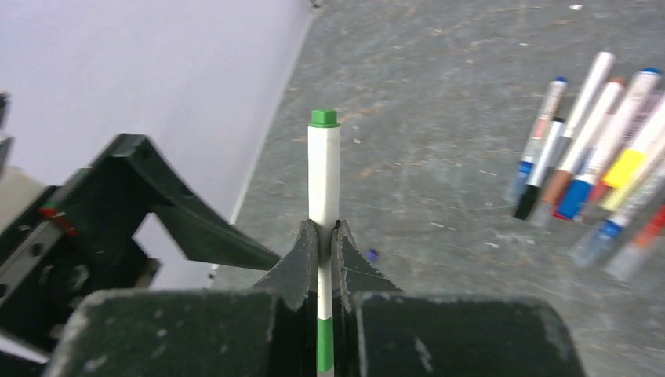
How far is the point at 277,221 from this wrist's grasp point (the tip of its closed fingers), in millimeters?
422

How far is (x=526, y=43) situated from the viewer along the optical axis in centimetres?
37.2

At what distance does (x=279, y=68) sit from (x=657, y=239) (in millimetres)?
653

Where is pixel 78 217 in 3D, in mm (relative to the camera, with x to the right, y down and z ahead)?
(-128, 14, 170)

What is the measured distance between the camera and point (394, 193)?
0.426m

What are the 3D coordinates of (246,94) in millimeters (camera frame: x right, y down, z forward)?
(-174, -197, 702)

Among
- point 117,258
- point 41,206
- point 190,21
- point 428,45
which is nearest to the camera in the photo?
point 41,206

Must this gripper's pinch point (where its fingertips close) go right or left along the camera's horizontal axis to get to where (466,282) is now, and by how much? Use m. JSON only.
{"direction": "right", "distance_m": 0.138}

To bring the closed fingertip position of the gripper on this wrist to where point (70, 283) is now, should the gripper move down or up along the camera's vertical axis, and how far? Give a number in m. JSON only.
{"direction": "down", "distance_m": 0.032}

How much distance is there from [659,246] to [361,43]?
462 millimetres

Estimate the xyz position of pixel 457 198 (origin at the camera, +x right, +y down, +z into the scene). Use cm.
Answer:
(13.9, 0.9, 37.1)

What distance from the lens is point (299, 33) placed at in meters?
0.710

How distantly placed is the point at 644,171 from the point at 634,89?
74 mm

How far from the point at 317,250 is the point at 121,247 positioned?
0.149m

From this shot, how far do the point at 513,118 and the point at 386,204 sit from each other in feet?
0.562

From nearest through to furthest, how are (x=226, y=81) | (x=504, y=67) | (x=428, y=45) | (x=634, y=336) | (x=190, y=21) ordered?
(x=634, y=336) < (x=504, y=67) < (x=428, y=45) < (x=190, y=21) < (x=226, y=81)

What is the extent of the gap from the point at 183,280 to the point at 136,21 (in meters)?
0.467

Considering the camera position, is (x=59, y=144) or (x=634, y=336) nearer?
(x=634, y=336)

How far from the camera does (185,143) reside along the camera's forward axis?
0.634 meters

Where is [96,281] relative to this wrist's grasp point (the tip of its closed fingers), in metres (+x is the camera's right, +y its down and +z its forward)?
(-0.132, 0.036, 0.042)

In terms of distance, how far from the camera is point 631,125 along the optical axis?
10.95 inches

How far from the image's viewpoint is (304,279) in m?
0.085

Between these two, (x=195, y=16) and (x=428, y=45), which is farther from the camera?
(x=195, y=16)

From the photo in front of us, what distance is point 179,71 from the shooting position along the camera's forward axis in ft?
1.978

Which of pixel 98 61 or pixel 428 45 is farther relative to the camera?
pixel 98 61

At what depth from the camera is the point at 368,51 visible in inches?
21.36

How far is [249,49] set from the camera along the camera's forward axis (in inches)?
27.14
